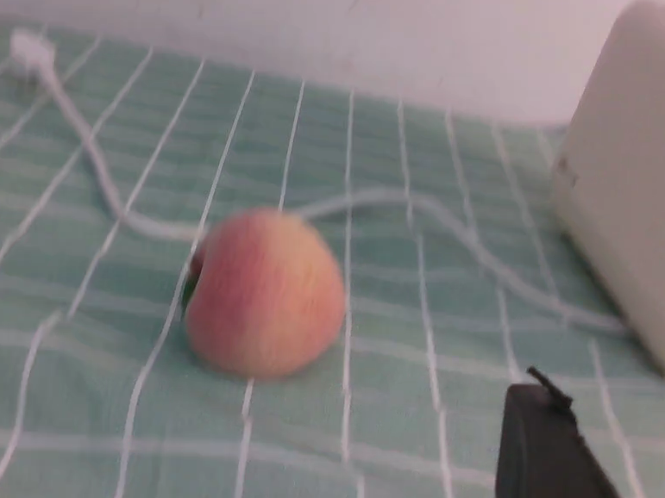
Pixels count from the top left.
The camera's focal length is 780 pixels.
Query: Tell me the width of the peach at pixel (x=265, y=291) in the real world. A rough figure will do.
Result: 3 inches
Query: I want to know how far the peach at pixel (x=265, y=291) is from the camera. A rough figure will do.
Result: 13 inches
